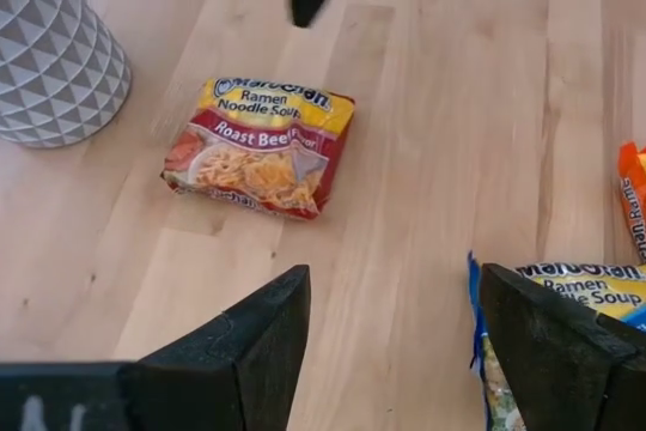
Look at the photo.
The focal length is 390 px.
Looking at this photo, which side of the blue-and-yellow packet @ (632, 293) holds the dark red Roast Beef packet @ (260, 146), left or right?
Left
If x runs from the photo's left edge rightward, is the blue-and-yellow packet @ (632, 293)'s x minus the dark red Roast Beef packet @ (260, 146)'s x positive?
Yes
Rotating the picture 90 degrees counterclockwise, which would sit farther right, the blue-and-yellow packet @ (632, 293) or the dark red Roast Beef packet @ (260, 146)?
The blue-and-yellow packet
